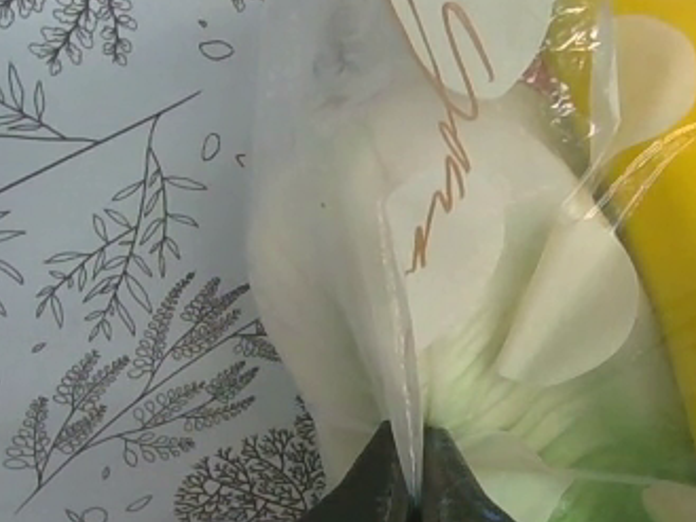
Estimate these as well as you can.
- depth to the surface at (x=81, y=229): 18.7 centimeters
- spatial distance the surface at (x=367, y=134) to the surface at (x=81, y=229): 7.7 centimeters
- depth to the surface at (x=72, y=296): 19.0 centimeters
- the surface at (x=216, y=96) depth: 18.9 centimeters
